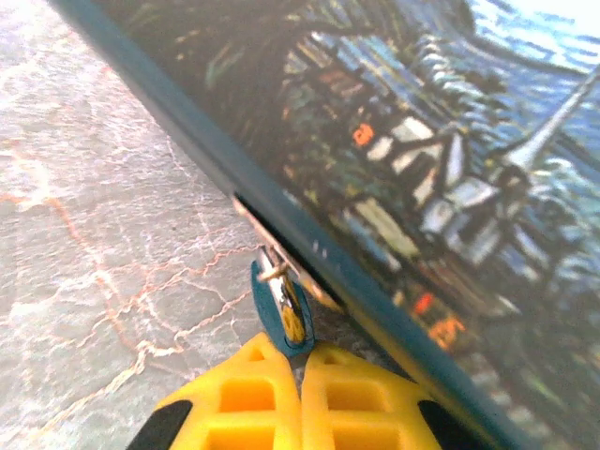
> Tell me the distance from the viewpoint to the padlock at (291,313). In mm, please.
83mm.
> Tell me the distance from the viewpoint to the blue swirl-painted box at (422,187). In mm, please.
50mm.
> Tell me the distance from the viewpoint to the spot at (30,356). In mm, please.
116mm.
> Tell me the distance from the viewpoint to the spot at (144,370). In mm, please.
114mm.
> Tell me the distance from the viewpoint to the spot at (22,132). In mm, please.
133mm.
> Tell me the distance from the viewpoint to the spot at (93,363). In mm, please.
115mm.
